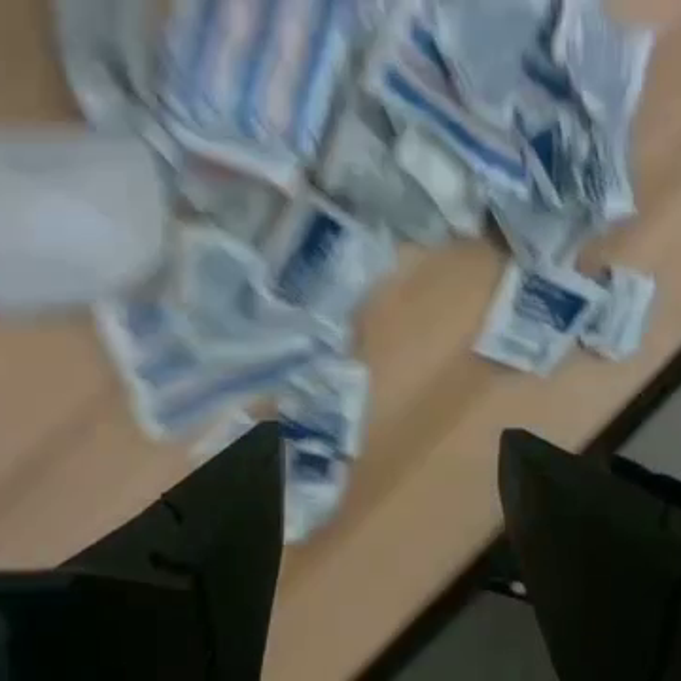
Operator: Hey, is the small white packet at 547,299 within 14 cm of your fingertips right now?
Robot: no
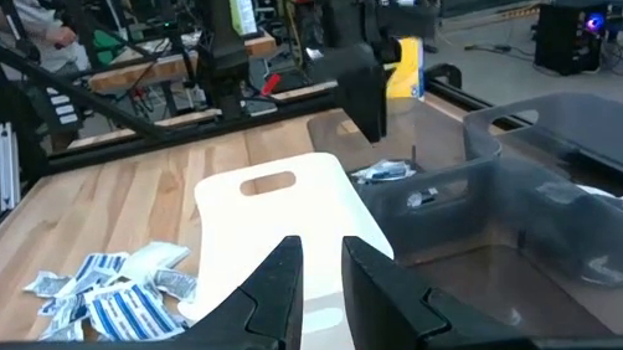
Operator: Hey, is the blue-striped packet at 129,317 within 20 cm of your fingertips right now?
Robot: no
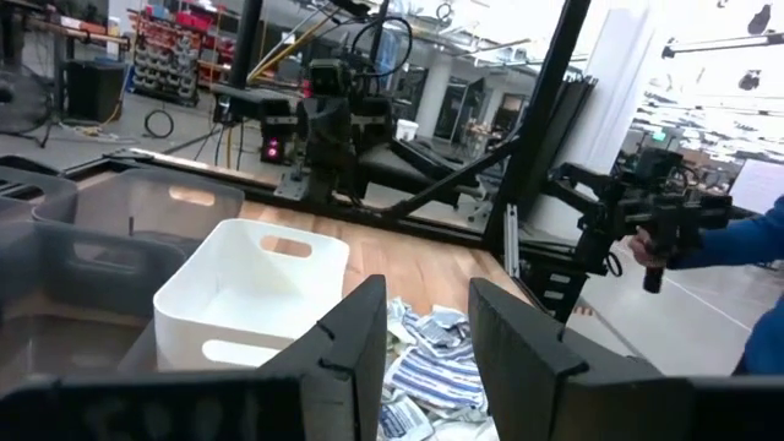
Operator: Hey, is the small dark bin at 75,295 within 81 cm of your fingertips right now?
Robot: yes
